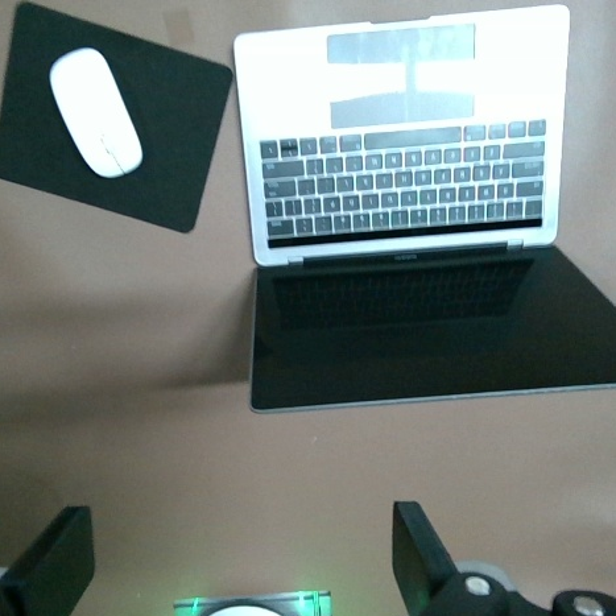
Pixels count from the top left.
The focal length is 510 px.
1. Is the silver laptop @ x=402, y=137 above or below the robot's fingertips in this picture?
Above
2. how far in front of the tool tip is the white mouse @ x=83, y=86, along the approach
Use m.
0.319 metres
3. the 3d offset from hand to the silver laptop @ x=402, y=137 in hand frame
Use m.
Right 0.129 metres, up 0.208 metres, forward 0.339 metres
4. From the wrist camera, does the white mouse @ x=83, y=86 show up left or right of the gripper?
Left
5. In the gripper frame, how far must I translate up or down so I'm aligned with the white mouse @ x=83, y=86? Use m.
Up 0.249 metres
